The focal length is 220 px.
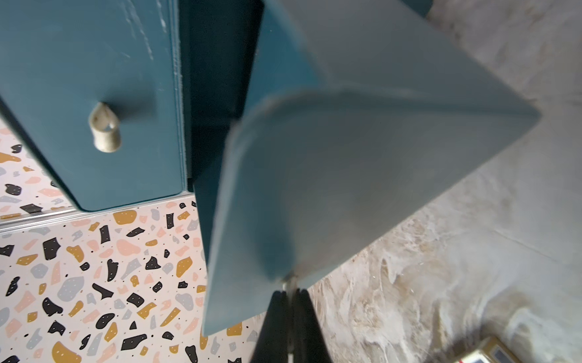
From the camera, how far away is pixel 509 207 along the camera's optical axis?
0.127 meters

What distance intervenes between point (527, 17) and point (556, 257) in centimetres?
11.4

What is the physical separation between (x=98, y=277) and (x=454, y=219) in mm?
888

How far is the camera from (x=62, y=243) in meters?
0.672

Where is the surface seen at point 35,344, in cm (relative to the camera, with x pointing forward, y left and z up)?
(56.9, 63.9, -38.0)

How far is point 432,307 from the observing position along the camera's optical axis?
0.178 m

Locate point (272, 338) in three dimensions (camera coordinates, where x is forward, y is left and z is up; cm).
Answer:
(6.9, 0.6, -4.4)

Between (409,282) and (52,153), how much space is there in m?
0.265

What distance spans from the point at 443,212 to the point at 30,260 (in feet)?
3.215

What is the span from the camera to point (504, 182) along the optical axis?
127 millimetres

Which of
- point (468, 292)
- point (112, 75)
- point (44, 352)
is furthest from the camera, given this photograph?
point (44, 352)

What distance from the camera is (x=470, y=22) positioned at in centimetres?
12.7

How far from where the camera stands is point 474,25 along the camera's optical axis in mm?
126

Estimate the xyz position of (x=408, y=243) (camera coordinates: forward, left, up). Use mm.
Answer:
(186, -98, -48)

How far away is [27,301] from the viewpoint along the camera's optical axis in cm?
59.6

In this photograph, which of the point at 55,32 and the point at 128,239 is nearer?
the point at 55,32

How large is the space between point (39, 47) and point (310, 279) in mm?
145

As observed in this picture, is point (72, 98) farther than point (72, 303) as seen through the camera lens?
No

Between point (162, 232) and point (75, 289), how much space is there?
24.7 centimetres

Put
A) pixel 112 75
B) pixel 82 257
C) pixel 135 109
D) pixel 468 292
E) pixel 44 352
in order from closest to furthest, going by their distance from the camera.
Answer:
1. pixel 112 75
2. pixel 135 109
3. pixel 468 292
4. pixel 44 352
5. pixel 82 257

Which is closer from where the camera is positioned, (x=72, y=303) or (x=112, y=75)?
(x=112, y=75)

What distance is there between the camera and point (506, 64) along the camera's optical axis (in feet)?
0.385

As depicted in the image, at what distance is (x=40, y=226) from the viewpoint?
67.0 cm
